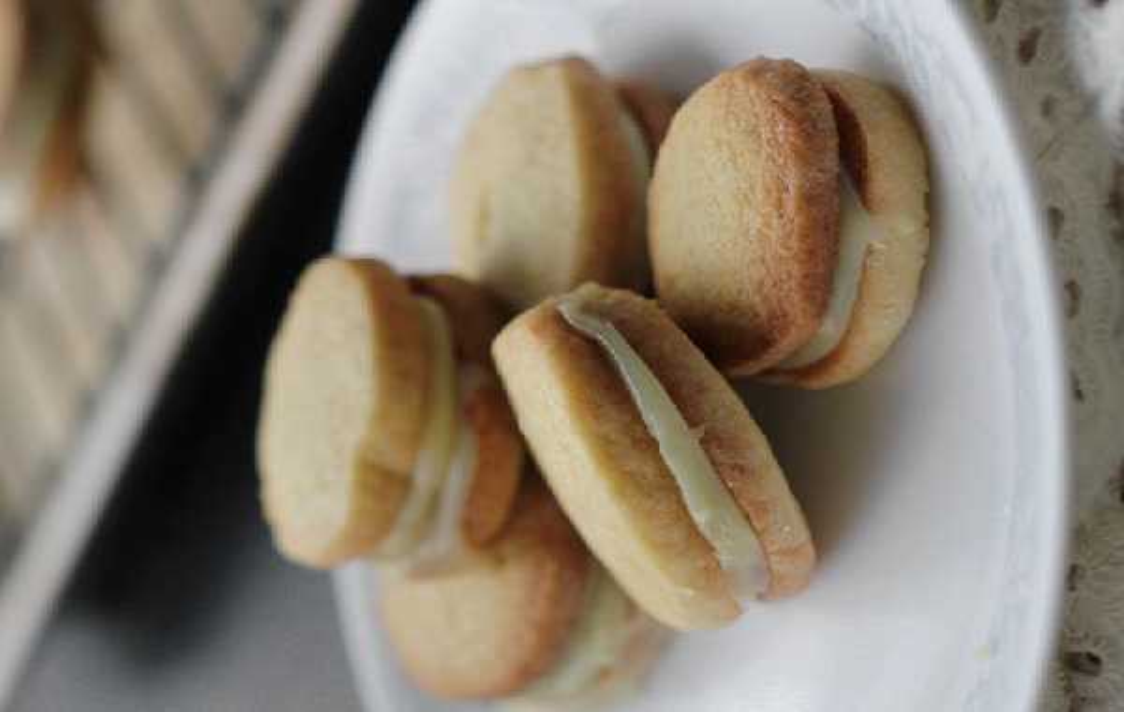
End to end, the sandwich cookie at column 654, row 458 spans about 4.3 centimetres.
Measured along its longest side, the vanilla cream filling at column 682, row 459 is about 4.1 centimetres.
